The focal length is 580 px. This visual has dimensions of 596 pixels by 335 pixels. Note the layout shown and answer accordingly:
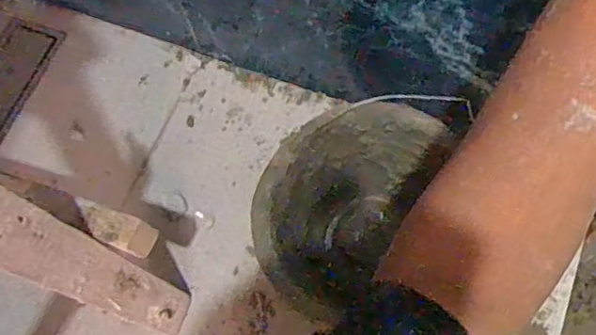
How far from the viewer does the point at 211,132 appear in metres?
0.847

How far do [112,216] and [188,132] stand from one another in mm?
322

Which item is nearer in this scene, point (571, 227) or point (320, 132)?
point (571, 227)

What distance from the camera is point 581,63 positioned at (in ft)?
0.928

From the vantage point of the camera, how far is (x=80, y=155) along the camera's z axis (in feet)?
2.668

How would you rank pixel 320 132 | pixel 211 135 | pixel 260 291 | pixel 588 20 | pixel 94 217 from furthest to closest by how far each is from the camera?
pixel 211 135
pixel 260 291
pixel 320 132
pixel 94 217
pixel 588 20

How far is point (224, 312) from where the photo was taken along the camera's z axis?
2.494 feet

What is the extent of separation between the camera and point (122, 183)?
0.809 metres

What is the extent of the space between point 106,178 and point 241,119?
0.207 meters

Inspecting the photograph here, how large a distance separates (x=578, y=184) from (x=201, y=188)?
59.7 centimetres

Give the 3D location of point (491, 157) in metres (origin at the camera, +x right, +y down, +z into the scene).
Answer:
(0.099, -0.005, 0.298)

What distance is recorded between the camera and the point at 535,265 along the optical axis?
296mm

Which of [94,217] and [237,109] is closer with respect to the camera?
[94,217]

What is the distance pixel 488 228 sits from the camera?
293mm

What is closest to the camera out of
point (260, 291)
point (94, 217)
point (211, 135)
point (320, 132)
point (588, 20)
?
point (588, 20)

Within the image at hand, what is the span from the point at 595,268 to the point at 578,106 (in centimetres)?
63.4

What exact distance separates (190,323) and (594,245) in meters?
0.573

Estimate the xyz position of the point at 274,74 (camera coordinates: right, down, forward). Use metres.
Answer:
(-0.036, -0.138, 0.867)

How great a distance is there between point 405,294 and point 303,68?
1.928ft

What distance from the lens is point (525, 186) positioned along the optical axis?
290 mm

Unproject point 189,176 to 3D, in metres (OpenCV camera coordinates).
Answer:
(-0.154, 0.013, 0.822)

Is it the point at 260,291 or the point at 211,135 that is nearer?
the point at 260,291

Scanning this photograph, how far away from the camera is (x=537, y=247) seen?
0.293 metres
